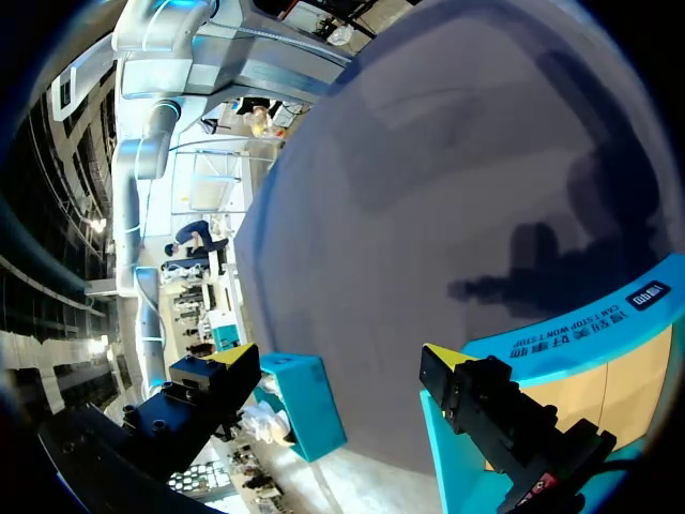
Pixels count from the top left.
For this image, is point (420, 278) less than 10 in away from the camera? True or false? False.
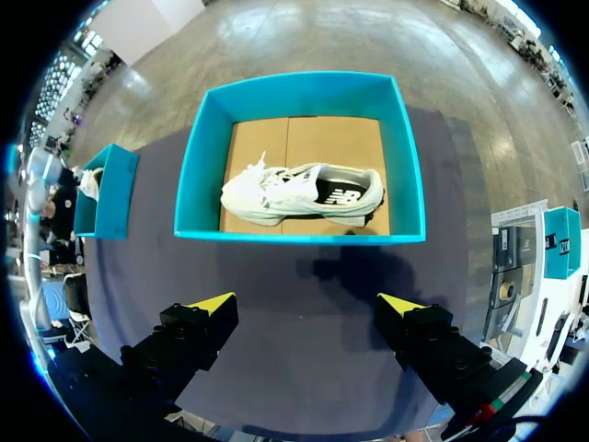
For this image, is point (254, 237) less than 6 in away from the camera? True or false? False.
